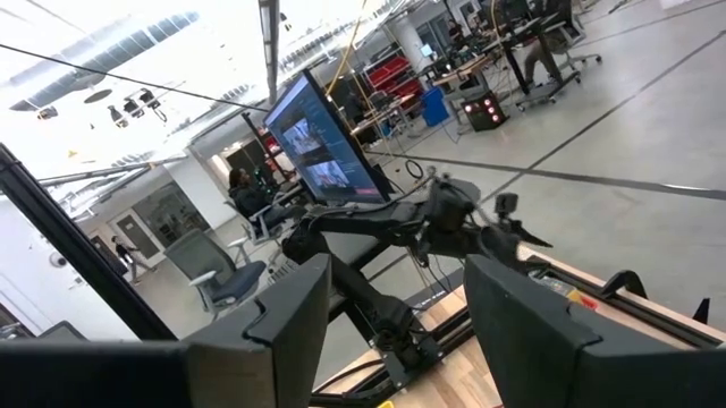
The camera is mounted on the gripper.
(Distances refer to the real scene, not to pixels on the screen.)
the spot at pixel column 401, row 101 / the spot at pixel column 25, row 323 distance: 500cm
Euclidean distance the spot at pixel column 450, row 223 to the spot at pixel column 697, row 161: 265cm
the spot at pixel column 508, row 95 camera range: 527cm
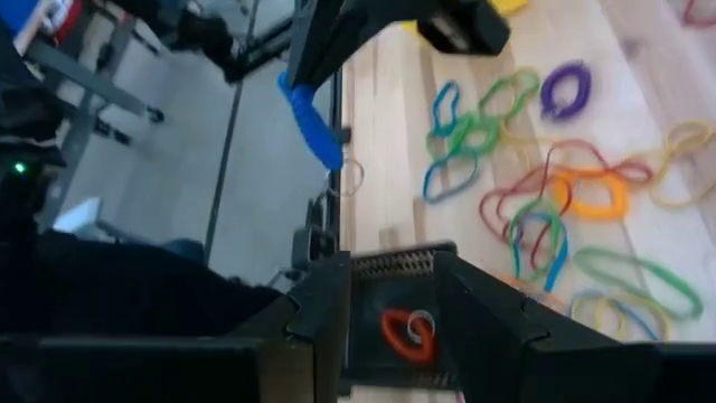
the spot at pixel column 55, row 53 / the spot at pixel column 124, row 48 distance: 86cm
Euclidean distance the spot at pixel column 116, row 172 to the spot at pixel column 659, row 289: 374cm
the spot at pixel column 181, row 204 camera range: 240cm
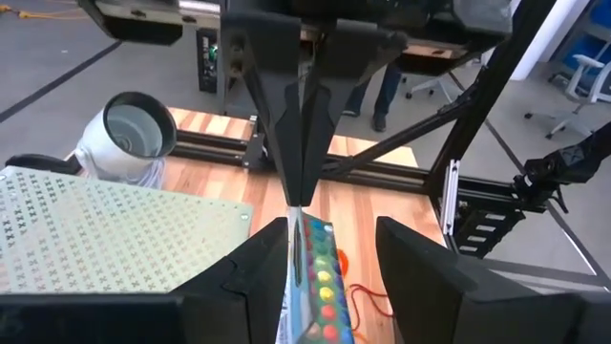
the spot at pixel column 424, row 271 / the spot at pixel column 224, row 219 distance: 34cm
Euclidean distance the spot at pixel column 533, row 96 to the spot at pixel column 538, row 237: 260cm
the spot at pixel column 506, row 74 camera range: 51cm
